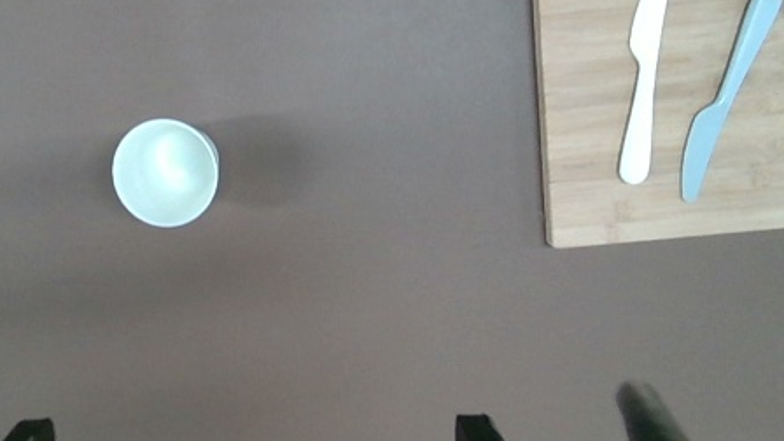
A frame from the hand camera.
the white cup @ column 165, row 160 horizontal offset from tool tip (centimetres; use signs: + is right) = -9.3
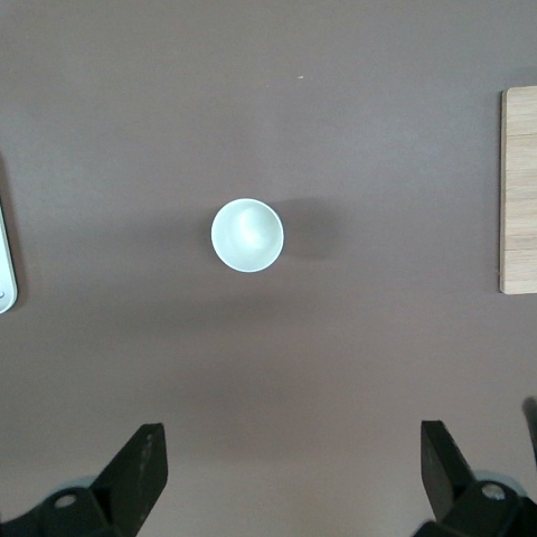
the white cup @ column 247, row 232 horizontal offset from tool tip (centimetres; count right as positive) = -7.3
